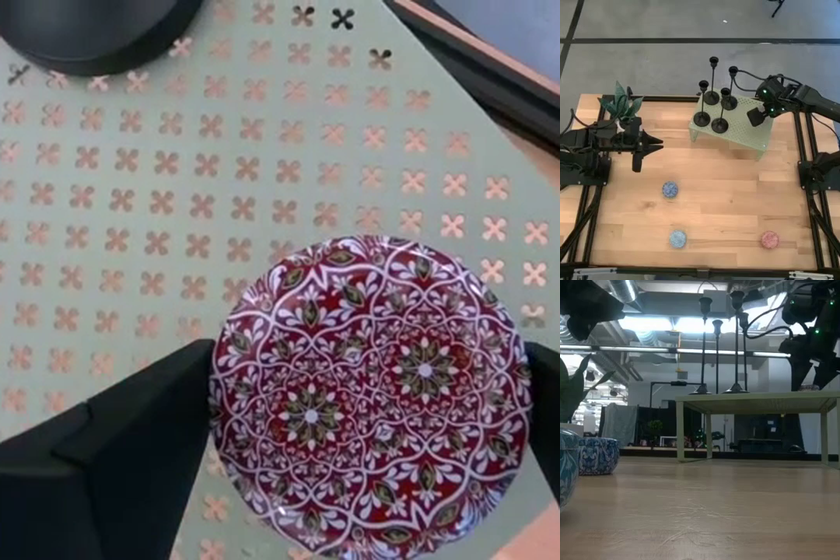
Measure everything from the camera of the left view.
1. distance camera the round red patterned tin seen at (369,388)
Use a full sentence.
The distance between the camera and the round red patterned tin seen at (369,388) comes out to 9.0 cm.
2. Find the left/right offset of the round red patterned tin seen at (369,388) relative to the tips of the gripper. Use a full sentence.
The side offset from the fingertips to the round red patterned tin seen at (369,388) works out to 0.2 cm left.
